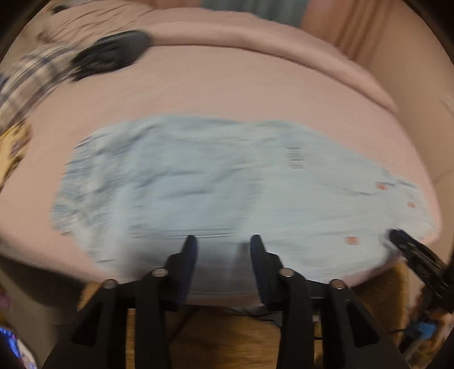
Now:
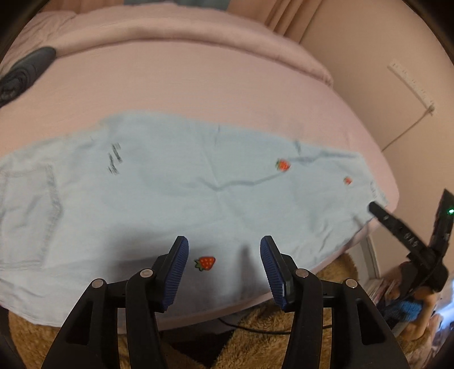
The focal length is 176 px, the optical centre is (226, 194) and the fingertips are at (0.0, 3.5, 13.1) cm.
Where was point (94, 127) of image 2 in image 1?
[265, 125]
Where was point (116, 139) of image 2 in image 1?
[294, 142]
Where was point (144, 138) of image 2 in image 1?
[312, 148]
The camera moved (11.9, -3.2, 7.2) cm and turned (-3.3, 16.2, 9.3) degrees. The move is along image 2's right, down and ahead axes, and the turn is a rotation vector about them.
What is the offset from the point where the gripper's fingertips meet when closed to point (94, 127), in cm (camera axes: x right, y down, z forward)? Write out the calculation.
Same point in image 1: (265, 125)
Lens distortion: too large to triangulate
Depth by eye ≈ 14.1 cm
Right of the camera ≈ -14.4 cm
Down from the camera ≈ -7.4 cm
From the fingertips = (right, down, depth) − fingertips = (-14.4, -7.4, 14.1) − (0.0, 3.5, 13.1) = (-14.4, -10.9, 1.0) cm
Between the fingers? no
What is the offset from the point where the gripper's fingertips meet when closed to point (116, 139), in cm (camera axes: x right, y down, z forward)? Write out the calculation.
Same point in image 1: (294, 142)
Lens distortion: too large to triangulate
Depth by eye ≈ 14.0 cm
Right of the camera ≈ -10.7 cm
Down from the camera ≈ -5.4 cm
From the fingertips = (right, down, depth) − fingertips = (-10.7, -5.4, 14.0) − (0.0, 3.5, 13.1) = (-10.7, -8.9, 0.9) cm
Between the fingers? no
